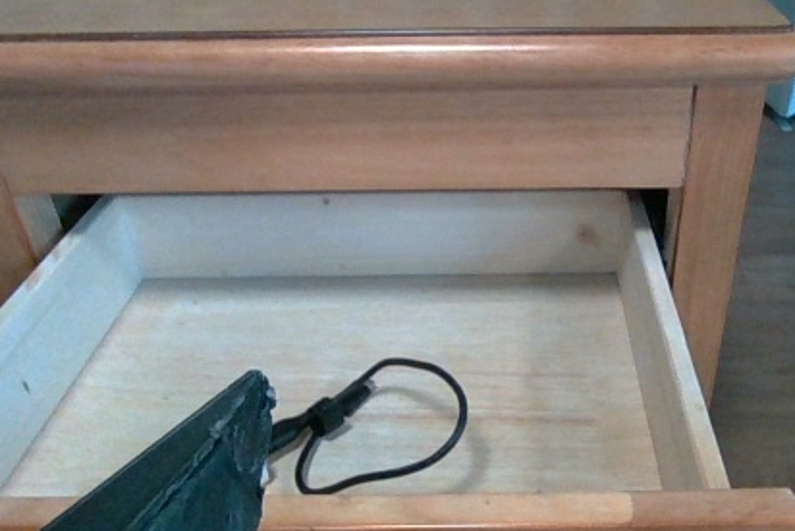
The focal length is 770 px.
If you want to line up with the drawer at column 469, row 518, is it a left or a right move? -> Left.
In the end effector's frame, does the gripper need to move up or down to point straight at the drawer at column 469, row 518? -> Down.
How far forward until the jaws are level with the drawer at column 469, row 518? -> 91 millimetres.
